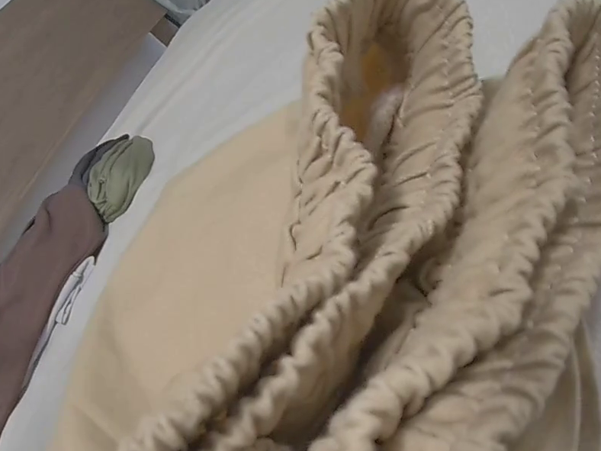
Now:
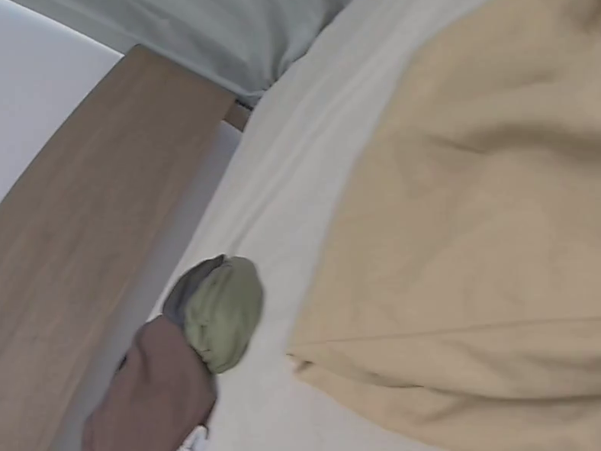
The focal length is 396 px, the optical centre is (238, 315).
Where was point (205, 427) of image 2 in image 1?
[94, 257]
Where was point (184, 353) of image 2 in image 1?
[83, 207]
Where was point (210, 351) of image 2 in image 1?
[105, 202]
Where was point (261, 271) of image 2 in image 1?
[155, 144]
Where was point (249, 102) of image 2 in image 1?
[177, 19]
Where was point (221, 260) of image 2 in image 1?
[125, 138]
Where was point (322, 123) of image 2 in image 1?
[227, 36]
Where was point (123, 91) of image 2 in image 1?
out of view
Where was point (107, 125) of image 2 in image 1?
[37, 22]
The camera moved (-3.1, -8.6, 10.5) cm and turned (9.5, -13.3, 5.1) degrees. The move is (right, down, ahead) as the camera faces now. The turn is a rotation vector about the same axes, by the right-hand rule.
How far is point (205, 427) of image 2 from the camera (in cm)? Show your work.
Same point in image 1: (94, 257)
Lens distortion: too large to triangulate
Depth by eye ≈ 37.6 cm
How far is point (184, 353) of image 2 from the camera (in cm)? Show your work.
Same point in image 1: (83, 207)
Lens distortion: too large to triangulate
Depth by eye ≈ 44.2 cm
